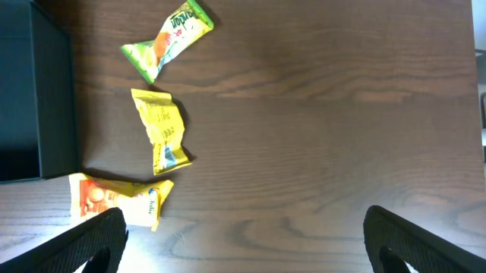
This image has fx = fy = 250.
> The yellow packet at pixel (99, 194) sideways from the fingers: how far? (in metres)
Best guess: 0.163 metres left.
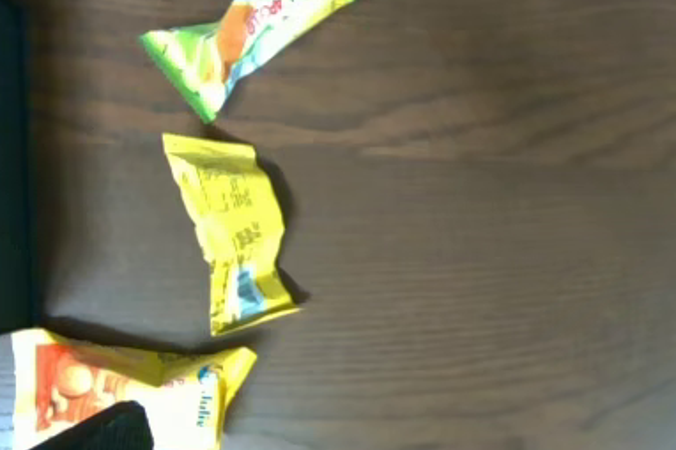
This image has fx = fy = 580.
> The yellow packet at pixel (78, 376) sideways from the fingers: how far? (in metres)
Best guess: 0.173 metres left.
